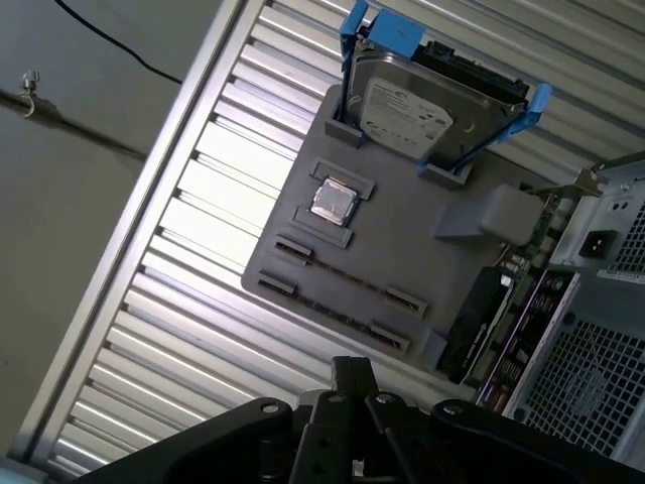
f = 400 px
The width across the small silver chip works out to 35 millimeters.
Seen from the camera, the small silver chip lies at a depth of 351 millimeters.
